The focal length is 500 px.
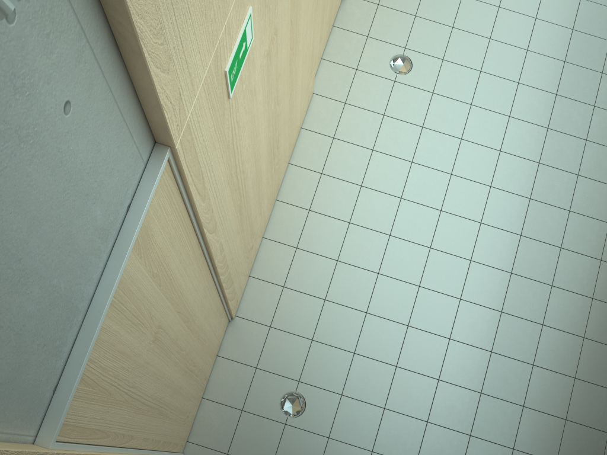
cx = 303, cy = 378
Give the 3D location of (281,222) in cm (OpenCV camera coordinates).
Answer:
(-17, -118, 383)

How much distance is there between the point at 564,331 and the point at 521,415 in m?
0.73

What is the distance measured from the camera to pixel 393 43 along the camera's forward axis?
413 centimetres

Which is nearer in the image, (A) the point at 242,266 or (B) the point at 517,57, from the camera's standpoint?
(A) the point at 242,266

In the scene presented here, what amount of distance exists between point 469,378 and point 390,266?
1017 millimetres

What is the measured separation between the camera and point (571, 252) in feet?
12.8

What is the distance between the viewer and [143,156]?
1.63m

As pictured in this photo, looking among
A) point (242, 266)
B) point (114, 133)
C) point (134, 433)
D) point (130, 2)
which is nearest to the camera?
point (130, 2)

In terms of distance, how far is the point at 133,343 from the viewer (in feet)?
6.36

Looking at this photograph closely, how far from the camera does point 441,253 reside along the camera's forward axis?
12.6 ft

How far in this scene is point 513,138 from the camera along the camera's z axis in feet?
13.2

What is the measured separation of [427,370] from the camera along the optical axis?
3686 mm

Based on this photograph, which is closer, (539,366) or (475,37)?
(539,366)

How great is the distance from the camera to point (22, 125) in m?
1.05

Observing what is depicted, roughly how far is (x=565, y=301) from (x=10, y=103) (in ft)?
12.5

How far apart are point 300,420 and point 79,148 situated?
2538 millimetres

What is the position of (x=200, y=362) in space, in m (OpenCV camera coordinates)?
(-0.65, -0.10, 3.16)

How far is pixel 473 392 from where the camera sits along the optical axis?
367 centimetres

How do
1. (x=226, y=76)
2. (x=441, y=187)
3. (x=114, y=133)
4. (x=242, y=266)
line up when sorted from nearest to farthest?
1. (x=114, y=133)
2. (x=226, y=76)
3. (x=242, y=266)
4. (x=441, y=187)

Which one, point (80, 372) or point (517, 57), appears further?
point (517, 57)

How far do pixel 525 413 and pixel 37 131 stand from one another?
3.47 m

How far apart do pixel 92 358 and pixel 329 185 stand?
2823 millimetres

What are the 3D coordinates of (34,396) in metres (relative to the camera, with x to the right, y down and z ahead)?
(-0.76, 0.05, 1.43)
